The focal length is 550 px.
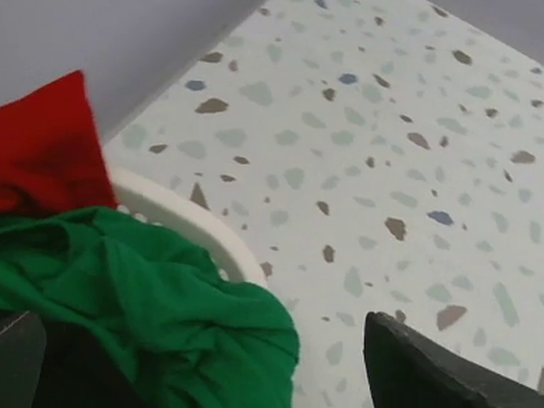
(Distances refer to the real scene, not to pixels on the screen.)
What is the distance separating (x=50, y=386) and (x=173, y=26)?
32.5 centimetres

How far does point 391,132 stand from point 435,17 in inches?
6.15

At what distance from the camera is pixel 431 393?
10.1 centimetres

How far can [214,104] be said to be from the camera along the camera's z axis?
0.45 metres

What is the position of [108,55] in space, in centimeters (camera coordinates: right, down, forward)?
(-12.3, -11.0, 41.0)

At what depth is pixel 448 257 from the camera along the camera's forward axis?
41.0cm

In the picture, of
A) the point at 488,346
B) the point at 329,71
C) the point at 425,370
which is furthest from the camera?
the point at 329,71

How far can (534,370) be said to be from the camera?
0.38 m

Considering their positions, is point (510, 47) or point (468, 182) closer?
point (468, 182)

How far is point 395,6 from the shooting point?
545mm

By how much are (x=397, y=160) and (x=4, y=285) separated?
12.02 inches

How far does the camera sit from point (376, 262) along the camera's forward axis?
0.40 meters

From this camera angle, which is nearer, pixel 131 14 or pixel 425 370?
pixel 425 370

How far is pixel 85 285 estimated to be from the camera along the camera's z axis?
0.832 feet

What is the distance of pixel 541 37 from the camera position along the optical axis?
553 millimetres

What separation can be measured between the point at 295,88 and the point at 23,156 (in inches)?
10.07

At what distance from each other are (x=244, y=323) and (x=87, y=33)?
24.6 centimetres

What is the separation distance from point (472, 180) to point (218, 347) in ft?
0.95

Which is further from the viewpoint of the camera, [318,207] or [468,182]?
[468,182]

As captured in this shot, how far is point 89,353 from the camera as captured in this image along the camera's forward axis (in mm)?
238

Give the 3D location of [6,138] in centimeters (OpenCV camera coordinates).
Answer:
(-13.5, -3.3, 27.2)

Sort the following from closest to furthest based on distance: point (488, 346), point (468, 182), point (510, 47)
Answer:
point (488, 346) < point (468, 182) < point (510, 47)

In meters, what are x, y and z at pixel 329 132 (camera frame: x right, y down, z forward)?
(0.045, -0.057, 0.451)
